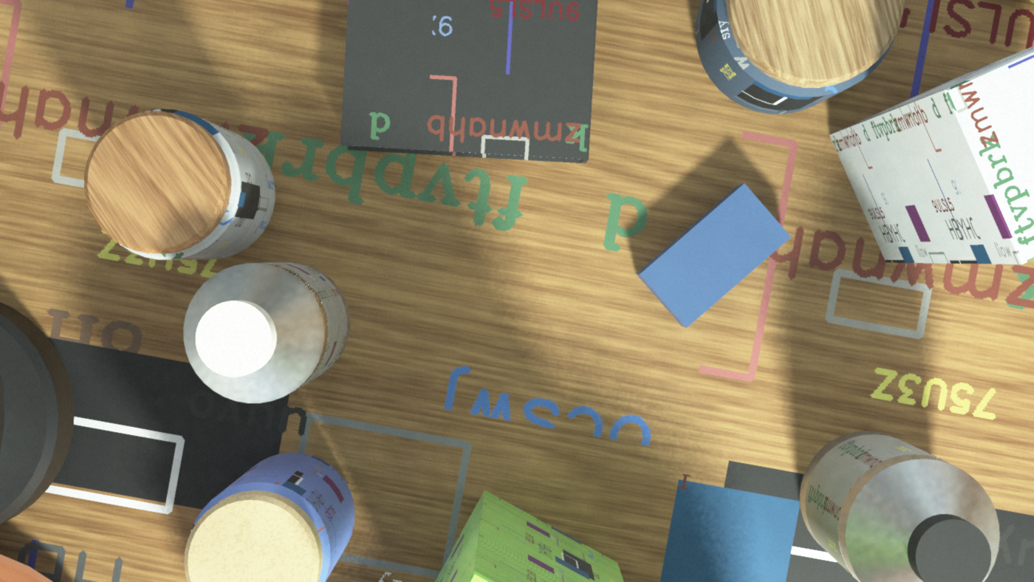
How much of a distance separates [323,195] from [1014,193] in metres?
0.34

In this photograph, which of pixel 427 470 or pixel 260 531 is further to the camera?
pixel 427 470

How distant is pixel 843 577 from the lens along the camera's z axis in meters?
0.76

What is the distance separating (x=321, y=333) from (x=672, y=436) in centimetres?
20.0

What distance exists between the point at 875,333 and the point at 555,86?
0.20 m

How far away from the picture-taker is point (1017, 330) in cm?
75.9

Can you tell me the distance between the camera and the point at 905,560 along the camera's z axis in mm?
628

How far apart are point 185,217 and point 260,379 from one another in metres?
0.07

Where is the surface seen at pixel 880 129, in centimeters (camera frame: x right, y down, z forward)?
(15.6, -6.9, 65.9)

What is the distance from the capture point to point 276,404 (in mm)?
759

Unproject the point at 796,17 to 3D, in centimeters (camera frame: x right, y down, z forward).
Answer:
(11.8, -11.6, 65.0)

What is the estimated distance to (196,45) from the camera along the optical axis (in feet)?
2.48

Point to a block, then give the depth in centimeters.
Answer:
(713, 255), 73.4 centimeters

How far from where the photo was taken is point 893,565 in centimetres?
63.5

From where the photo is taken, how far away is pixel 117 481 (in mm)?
760

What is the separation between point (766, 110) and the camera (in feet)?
2.42

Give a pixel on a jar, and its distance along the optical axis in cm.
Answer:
[178,187], 63.7 cm

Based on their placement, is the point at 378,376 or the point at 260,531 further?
the point at 378,376

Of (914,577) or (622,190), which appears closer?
(914,577)
